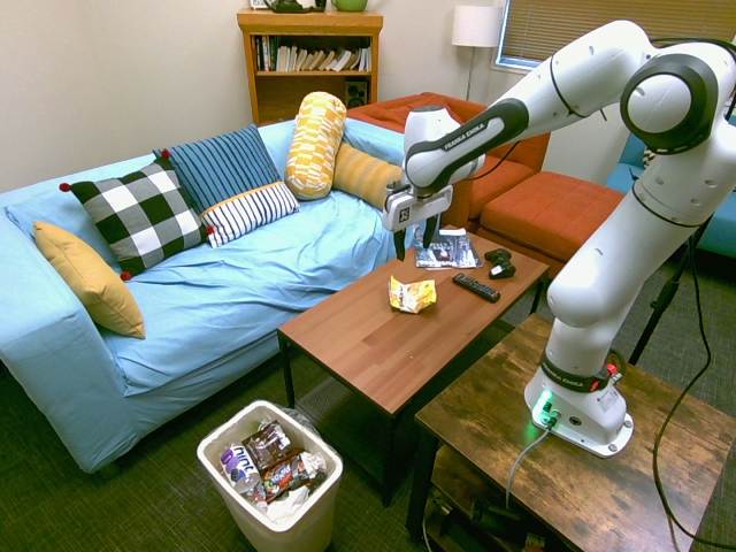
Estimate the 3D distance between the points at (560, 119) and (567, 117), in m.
0.01
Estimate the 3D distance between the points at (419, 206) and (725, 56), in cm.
58.1
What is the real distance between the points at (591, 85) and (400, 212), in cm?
44.6
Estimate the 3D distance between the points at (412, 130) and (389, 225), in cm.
20.6
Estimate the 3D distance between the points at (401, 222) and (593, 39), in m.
0.50
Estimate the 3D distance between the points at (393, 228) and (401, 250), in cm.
8.7
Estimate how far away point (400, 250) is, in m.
1.08
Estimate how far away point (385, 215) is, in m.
1.00
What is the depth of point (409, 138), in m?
0.94
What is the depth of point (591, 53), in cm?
63.7
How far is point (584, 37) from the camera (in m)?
0.65
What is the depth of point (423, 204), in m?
1.05
